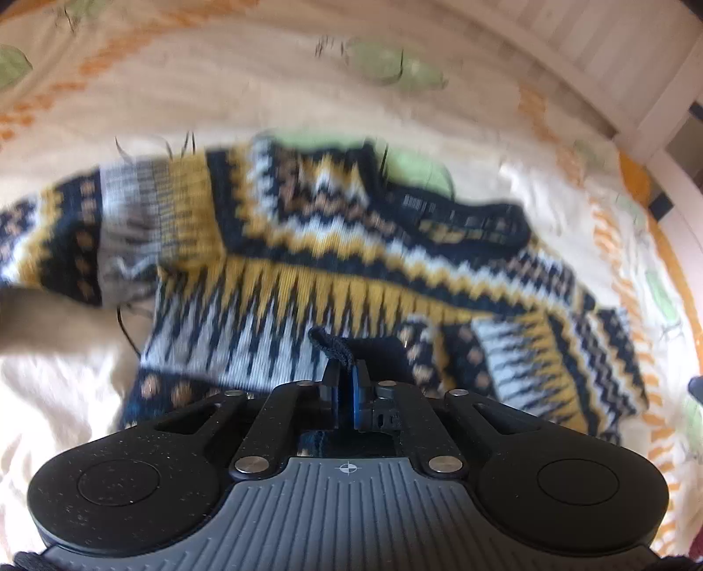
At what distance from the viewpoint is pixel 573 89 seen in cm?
71.0

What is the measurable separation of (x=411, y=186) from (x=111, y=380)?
278 millimetres

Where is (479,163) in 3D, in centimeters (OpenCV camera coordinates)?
(16.8, -16.6, 37.1)

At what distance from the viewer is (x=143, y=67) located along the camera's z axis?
0.279 m

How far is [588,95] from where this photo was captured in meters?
0.697

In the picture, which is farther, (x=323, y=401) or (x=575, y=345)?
(x=575, y=345)

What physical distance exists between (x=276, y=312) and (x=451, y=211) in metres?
0.193

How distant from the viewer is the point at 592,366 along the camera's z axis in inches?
8.77

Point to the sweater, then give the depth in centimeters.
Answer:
(334, 264), 21.6 centimeters

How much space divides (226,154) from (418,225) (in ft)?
0.545

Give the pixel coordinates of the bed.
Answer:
[264,88]

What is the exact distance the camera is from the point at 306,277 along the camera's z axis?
0.201 m

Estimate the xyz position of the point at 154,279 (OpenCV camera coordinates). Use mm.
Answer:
(-105, -8, 158)

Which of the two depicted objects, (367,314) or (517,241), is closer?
(367,314)

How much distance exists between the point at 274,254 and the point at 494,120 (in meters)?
0.541

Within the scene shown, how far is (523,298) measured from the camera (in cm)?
24.8

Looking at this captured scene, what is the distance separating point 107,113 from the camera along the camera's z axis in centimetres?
22.2

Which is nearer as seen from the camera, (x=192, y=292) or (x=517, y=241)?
(x=192, y=292)

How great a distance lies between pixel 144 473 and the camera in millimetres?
51
